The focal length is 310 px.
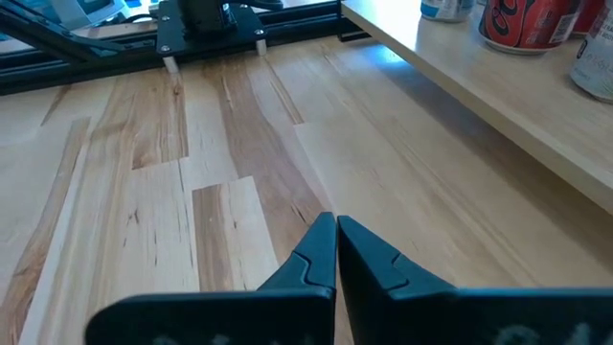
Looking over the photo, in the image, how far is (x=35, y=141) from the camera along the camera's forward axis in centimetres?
27.2

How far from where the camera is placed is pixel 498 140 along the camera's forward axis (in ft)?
0.800

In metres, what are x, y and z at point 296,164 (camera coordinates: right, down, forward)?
(-0.012, -0.007, 0.236)

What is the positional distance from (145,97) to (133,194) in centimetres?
14.3

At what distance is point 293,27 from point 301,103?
15.5 cm

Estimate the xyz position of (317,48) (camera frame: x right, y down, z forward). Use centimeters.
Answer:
(0.7, -15.5, 38.5)

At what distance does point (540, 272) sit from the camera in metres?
0.165

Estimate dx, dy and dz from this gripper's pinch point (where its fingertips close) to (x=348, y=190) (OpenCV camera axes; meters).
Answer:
(0.014, -0.007, 0.105)

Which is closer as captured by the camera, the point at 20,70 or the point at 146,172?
the point at 146,172

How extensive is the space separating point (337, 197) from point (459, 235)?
0.256 feet

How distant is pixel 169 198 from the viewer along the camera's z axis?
21.6cm

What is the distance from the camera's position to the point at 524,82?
219 mm

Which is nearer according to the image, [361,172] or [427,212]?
[427,212]

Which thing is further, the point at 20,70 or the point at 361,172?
the point at 20,70

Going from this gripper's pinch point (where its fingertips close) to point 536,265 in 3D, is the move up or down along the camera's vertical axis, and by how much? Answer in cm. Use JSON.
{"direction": "down", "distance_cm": 3.2}

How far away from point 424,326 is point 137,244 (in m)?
0.194

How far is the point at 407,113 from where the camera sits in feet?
0.908

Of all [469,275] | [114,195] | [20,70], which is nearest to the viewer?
[469,275]

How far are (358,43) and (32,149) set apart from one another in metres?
0.355

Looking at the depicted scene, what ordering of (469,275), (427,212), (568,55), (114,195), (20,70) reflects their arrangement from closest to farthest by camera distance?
(469,275) → (427,212) → (114,195) → (568,55) → (20,70)

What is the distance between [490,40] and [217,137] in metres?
0.243

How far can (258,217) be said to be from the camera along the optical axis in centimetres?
20.2

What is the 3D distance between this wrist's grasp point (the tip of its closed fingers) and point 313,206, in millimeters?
97

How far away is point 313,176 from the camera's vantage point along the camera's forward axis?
225 millimetres

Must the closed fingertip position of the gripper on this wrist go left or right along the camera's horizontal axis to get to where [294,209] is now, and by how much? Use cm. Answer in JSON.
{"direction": "left", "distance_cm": 2.2}

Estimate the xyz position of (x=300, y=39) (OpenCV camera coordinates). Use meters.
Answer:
(-0.015, -0.173, 0.401)

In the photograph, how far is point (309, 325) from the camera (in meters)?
0.034
